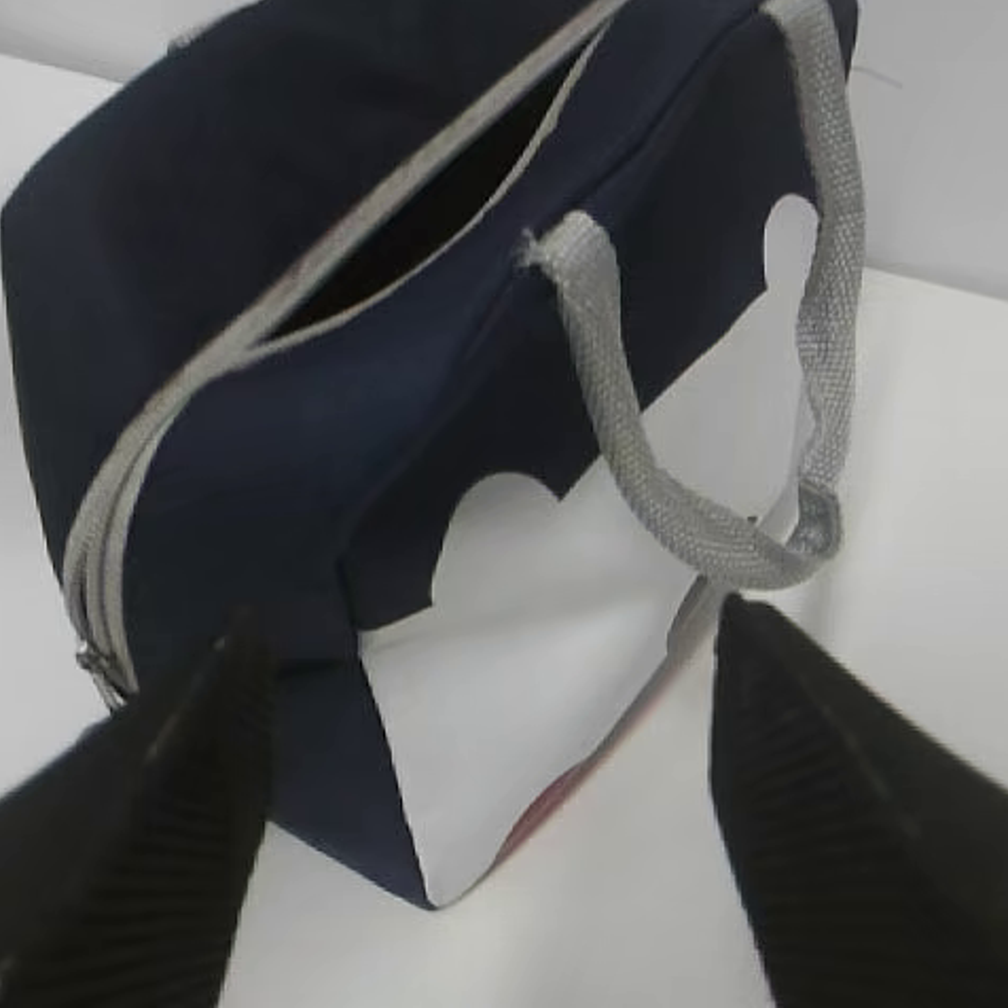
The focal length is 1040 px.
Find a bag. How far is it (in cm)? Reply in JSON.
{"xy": [276, 342], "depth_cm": 20.2}
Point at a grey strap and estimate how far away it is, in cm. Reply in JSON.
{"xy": [587, 282], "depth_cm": 19.3}
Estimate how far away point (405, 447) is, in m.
0.188
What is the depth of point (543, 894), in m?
0.297
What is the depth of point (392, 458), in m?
0.189
